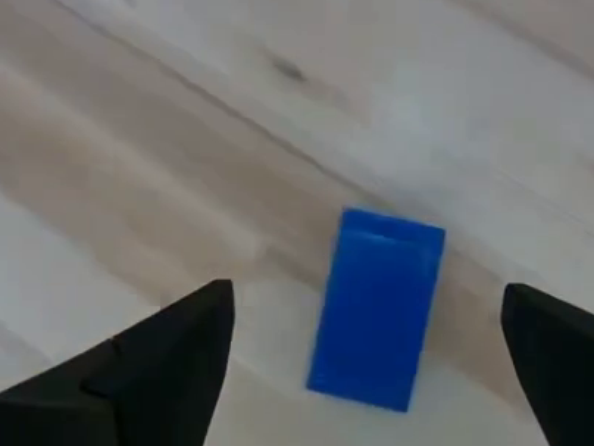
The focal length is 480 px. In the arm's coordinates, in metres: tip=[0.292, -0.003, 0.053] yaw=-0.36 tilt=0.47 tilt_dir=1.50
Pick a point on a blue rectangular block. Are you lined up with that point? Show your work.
Blue rectangular block: pixel (388, 248)
Spot straight below the gripper: (380, 289)
Gap right in the picture ≈ 0.004 m
Gap up in the picture ≈ 0.013 m
Picture right, in the arm's axes = (cos(yaw), sin(yaw)) = (cos(-0.36), sin(-0.36)) = (0.936, -0.352)
Picture up, in the arm's axes = (-sin(yaw), cos(yaw)) = (0.352, 0.936)
Move = gap right · picture right + gap up · picture up = 0.004 · (0.936, -0.352) + 0.013 · (0.352, 0.936) = (0.008, 0.011) m
Target = tip + move = (0.292, -0.003) + (0.008, 0.011) = (0.300, 0.008) m
Distance to move = √(0.008² + 0.011²) = 0.014 m
Lined up (within 0.02 m)? 0.014 < 0.02, so yes
